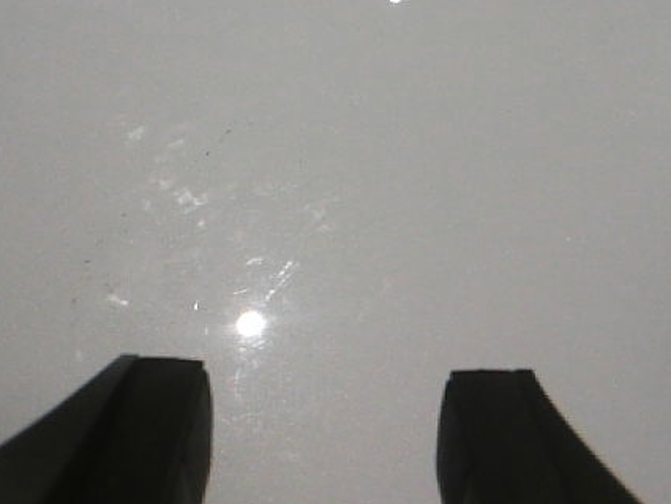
line length point column 256, row 37 to point column 545, row 207 (metres): 0.191
point column 523, row 338 distance from lens (metres): 0.327
point column 284, row 436/point column 414, row 8 farther from lens: point column 414, row 8
foreground pick, point column 423, row 56 vs point column 515, row 215: point column 515, row 215
point column 545, row 207 observed depth (metres): 0.368
